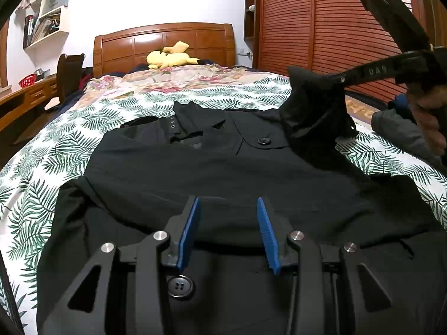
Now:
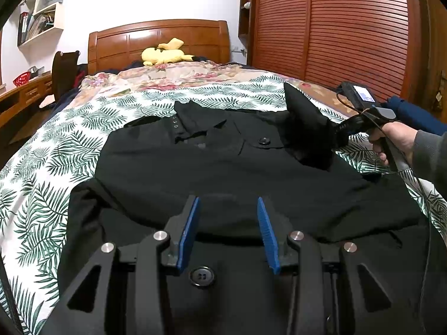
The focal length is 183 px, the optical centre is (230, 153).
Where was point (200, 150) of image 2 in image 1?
[195, 150]
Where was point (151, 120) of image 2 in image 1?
[149, 120]
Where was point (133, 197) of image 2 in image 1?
[117, 197]
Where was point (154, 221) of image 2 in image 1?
[138, 222]
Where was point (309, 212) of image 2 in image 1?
[309, 219]
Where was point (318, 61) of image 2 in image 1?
[323, 62]
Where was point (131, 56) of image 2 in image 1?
[137, 59]
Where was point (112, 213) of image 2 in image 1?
[98, 212]
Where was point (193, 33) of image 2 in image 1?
[199, 37]
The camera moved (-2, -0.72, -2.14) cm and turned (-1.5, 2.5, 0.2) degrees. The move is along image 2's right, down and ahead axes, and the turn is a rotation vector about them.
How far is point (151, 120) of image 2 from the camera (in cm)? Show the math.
Match in image 1: (149, 120)
Lens distortion: too large to triangulate
Depth ≈ 40.7 cm
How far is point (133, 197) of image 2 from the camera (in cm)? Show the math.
Match in image 1: (117, 197)
Lens distortion: too large to triangulate
Depth ≈ 18.8 cm
